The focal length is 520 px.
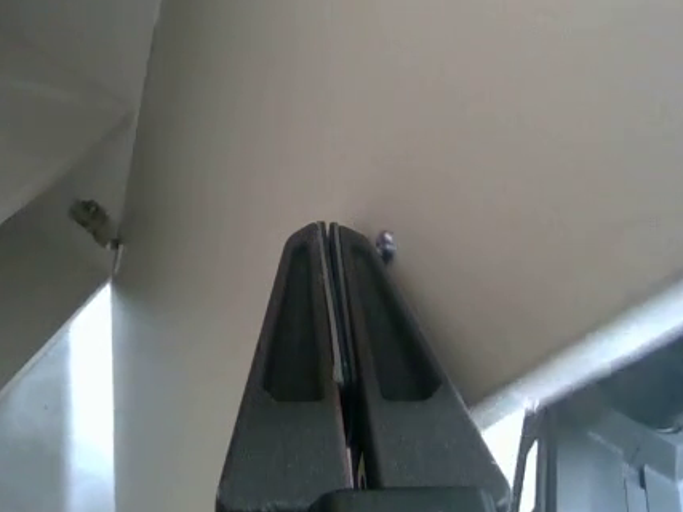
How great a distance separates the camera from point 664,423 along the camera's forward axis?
14.81 inches

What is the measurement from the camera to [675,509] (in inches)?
13.66

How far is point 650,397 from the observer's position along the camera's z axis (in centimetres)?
37.8

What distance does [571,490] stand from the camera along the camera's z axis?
0.334 meters

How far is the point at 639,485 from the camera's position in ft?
1.150

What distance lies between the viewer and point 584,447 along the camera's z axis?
359 mm
